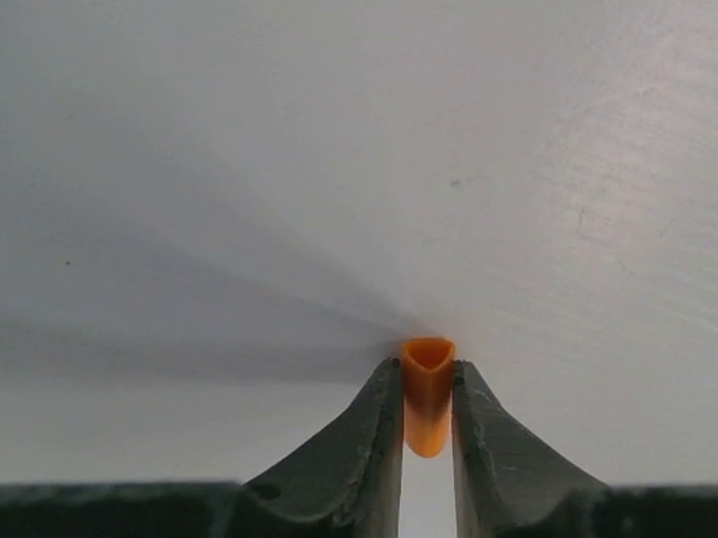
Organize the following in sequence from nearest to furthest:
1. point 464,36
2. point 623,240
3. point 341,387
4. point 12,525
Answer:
point 12,525 → point 464,36 → point 623,240 → point 341,387

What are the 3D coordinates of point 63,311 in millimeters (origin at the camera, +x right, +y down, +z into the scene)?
(-64, 10, 143)

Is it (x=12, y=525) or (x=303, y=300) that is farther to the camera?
(x=303, y=300)

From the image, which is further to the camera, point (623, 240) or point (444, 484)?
point (444, 484)

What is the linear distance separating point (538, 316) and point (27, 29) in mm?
114

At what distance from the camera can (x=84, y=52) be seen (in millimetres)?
114

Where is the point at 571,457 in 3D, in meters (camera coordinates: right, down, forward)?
(0.061, 0.054, 0.168)

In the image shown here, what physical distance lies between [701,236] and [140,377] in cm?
13.5

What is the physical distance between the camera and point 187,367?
151 millimetres

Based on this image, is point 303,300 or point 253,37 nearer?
point 253,37

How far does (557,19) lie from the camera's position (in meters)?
0.108

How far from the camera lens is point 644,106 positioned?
115 mm

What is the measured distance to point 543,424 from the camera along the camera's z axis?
0.161 m

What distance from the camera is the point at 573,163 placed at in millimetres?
121

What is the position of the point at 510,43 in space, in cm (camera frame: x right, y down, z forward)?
(2.8, -4.1, 11.0)

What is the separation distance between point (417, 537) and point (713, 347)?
4.13 inches

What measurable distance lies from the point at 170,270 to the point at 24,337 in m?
0.039

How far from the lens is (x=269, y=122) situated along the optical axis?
0.119 meters

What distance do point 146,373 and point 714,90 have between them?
139 millimetres

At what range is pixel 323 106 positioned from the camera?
0.117 meters

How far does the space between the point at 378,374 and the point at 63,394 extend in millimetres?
80

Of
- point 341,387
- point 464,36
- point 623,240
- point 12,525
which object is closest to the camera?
point 12,525

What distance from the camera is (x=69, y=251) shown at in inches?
5.31
